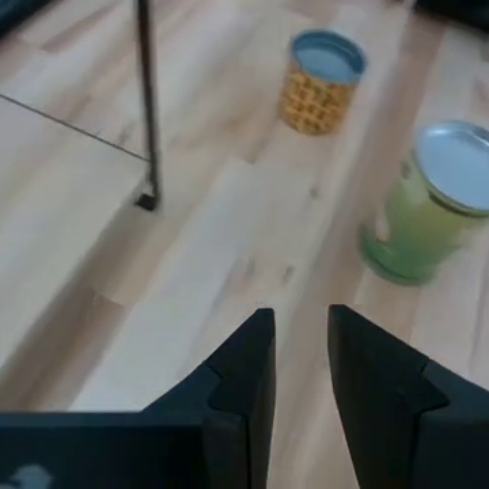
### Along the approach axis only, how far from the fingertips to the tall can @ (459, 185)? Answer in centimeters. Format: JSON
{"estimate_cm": 14.8}

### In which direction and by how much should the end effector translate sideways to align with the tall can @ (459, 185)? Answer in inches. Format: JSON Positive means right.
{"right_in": 4.0}

